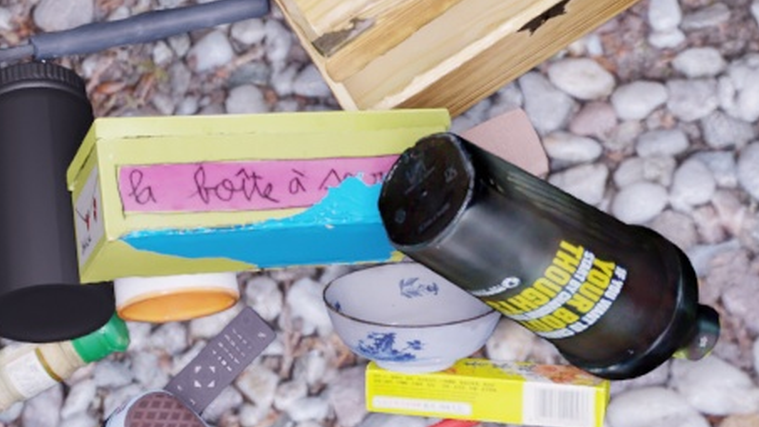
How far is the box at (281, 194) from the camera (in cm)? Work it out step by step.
Edges: (76, 153), (450, 126)
Actual span across the view ≈ 23.1 cm
Apparent span = sqrt((450 - 76)^2 + (153 - 126)^2) = 375 px
Focal length ≈ 1540 px
Distance from the camera = focal length * actual span / apparent span = 1540 * 23.1 / 375 = 94.9 cm
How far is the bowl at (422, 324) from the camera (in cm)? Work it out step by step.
Edges: (338, 276), (468, 357)
Actual span across the view ≈ 9.6 cm
Apparent span = sqrt((468 - 338)^2 + (357 - 276)^2) = 153 px
Distance from the camera = focal length * actual span / apparent span = 1540 * 9.6 / 153 = 96.6 cm
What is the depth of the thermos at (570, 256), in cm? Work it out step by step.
Edges: (383, 182), (711, 347)
Actual span across the view ≈ 21.3 cm
Apparent span = sqrt((711 - 383)^2 + (347 - 182)^2) = 367 px
Distance from the camera = focal length * actual span / apparent span = 1540 * 21.3 / 367 = 89.4 cm
